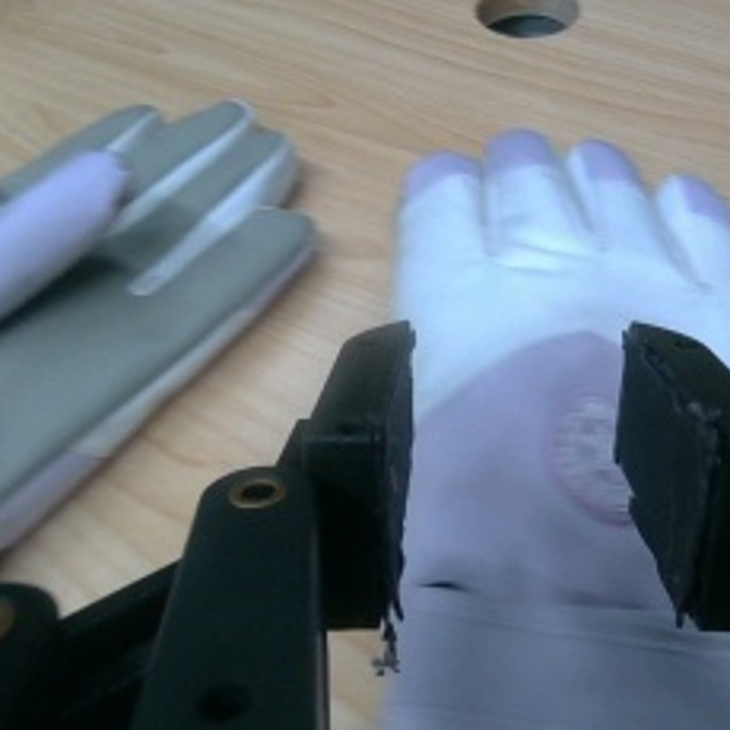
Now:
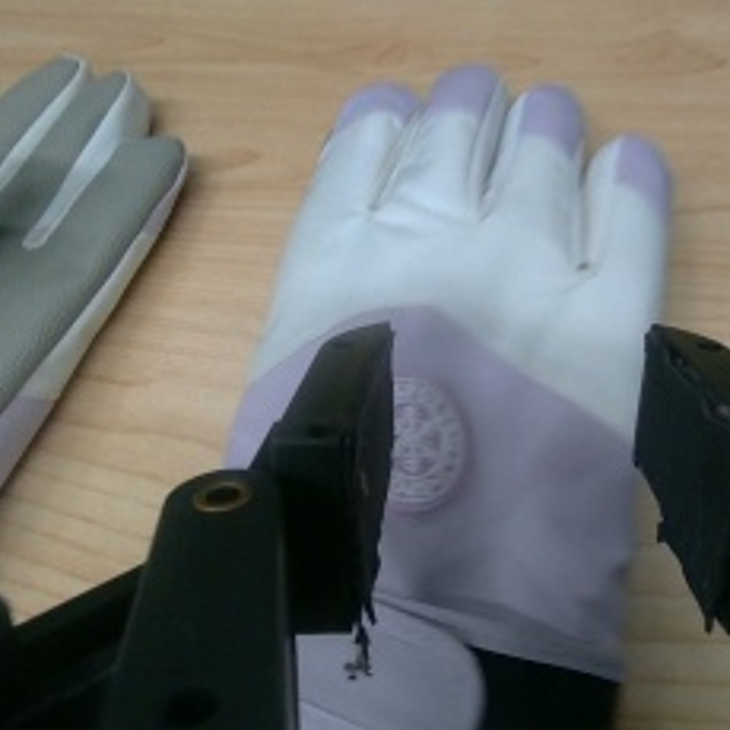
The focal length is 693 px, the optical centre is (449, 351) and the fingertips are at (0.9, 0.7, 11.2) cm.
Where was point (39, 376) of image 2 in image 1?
[99, 432]
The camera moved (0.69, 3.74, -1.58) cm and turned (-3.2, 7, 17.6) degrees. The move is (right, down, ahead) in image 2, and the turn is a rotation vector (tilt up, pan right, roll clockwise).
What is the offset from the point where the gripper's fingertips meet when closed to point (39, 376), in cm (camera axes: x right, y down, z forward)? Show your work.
Match in image 1: (99, 432)
Lens distortion: small
Corrected for the turn = (99, 432) rotated by (3.2, -7, -17.6) degrees = (29, 519)
Shift in y = 519 - 376 = 143 px
Pixels from centre = 519 - 351 = 168 px
Depth = (focal length * move down - pixels from centre * move ahead) / shift = (693 * 3.74 - 168 * (-1.58)) / 143 = (2591.82 - (-265.44)) / 143 = 2857.26 / 143 = 20.0 cm
Right of the camera = (x - centre x) * depth / focal length = (39 - 449) * 20.0 / 693 = -11.8 cm
Down from the camera = (y - centre y) * depth / focal length = (376 - 351) * 20.0 / 693 = 0.7 cm
From the fingertips = (right, down, depth) - fingertips = (-11.8, 0.7, 20.0) - (0.9, 0.7, 11.2) = (-12.7, 0.0, 8.8) cm
Would closing now pinch that exact spot? no
